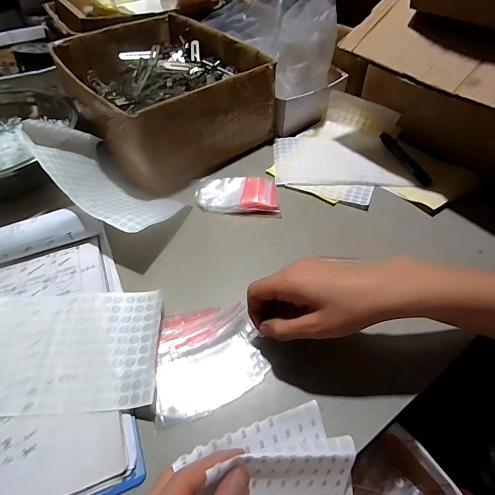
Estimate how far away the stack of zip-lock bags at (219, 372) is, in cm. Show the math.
Opposite edges: (207, 308), (207, 415)
Real span ≈ 10.6 cm
Span in pixels = 415 − 308 = 107 px
Focal length ≈ 340 px
Distance = focal length × real span / span in pixels = 340 × 10.6 / 107 = 33.7 cm
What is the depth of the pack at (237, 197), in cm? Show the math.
Opposite edges: (194, 195), (277, 195)
Real span ≈ 11.9 cm
Span in pixels = 277 − 194 = 83 px
Distance = focal length × real span / span in pixels = 340 × 11.9 / 83 = 48.7 cm
